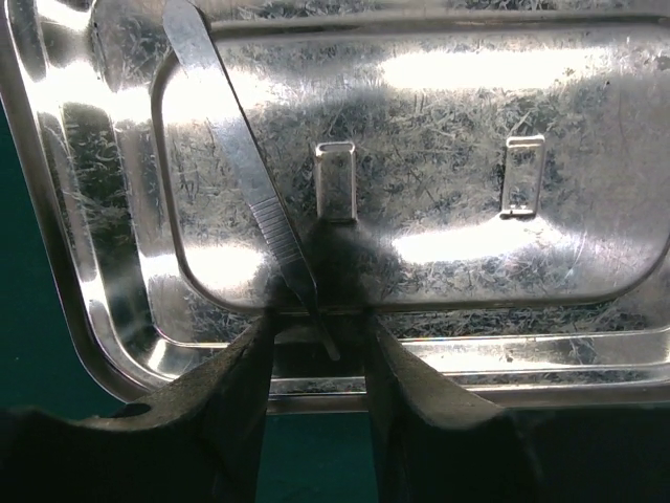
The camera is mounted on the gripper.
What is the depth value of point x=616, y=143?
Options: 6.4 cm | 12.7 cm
12.7 cm
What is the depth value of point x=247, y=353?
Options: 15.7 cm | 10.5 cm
10.5 cm
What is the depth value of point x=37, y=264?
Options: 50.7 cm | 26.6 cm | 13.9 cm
13.9 cm
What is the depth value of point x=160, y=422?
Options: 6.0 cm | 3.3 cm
6.0 cm
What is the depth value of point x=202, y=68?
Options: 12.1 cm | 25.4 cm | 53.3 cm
12.1 cm
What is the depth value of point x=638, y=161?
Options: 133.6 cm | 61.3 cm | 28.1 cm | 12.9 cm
12.9 cm
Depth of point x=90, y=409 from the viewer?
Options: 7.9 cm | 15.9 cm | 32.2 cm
15.9 cm
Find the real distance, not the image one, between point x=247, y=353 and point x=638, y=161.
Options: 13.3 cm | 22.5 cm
13.3 cm
